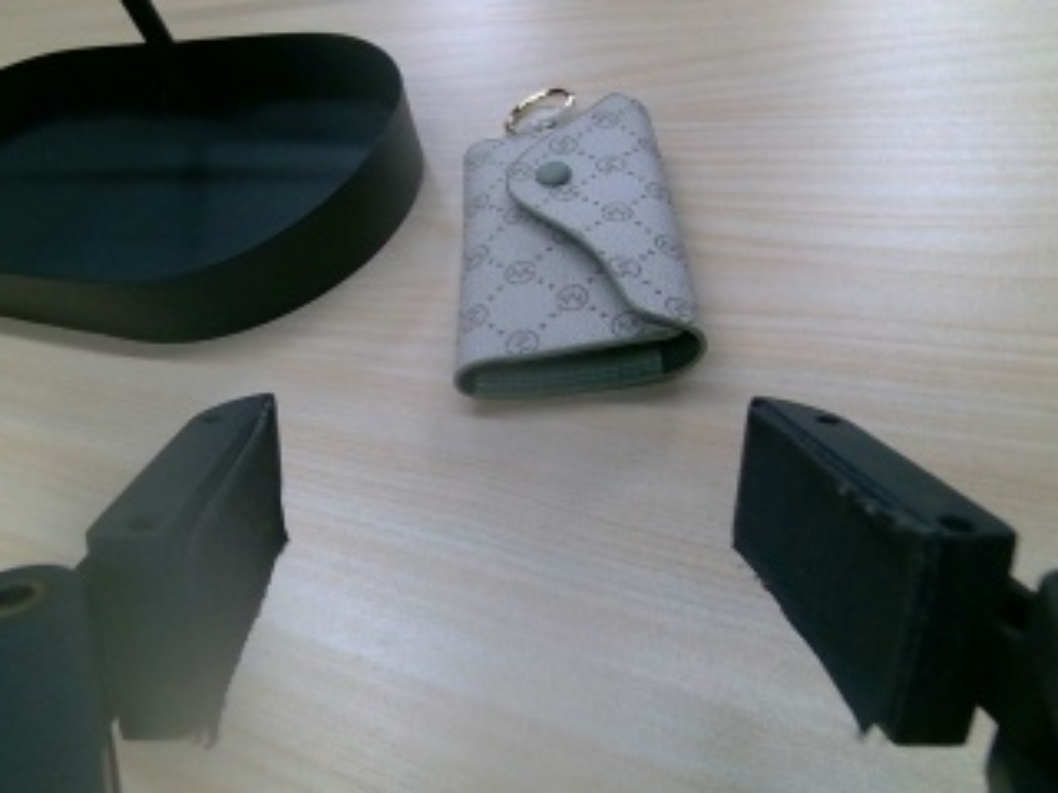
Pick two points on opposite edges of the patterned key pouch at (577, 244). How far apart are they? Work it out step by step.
Actual size ≈ 6.0 cm
Edges: (464, 253), (675, 237)
Size in the image = √((675 − 464)² + (253 − 237)²) = 212 px
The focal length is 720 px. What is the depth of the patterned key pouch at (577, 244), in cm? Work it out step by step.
Depth = focal length × actual size ÷ size in the image = 720 × 6.0 ÷ 212 = 20.4 cm
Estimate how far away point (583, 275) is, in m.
0.19
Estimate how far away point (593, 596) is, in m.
0.16
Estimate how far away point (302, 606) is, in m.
0.18
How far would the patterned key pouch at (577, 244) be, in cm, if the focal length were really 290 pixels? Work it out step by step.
Depth = focal length × actual size ÷ size in the image = 290 × 6.0 ÷ 212 = 8.2 cm
